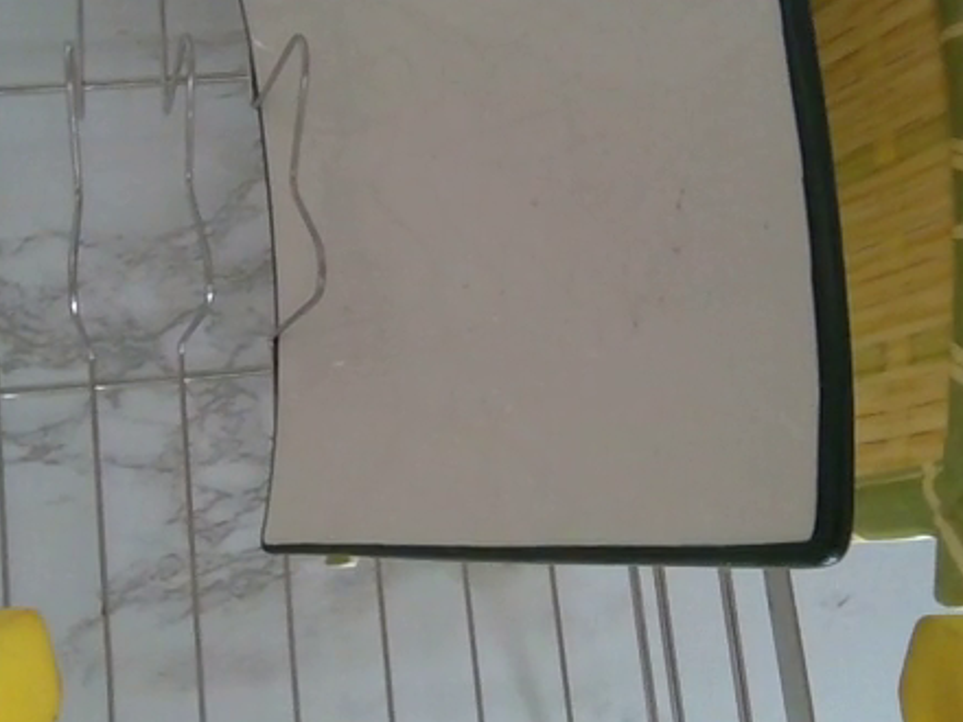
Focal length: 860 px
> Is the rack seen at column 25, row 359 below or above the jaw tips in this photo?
In the photo, the rack seen at column 25, row 359 is above the jaw tips.
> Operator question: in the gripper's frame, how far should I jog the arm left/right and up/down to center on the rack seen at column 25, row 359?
Shift 16.8 centimeters left and 7.2 centimeters down.
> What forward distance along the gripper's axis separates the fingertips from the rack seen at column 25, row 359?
Roughly 21.0 centimeters ahead of the tips.
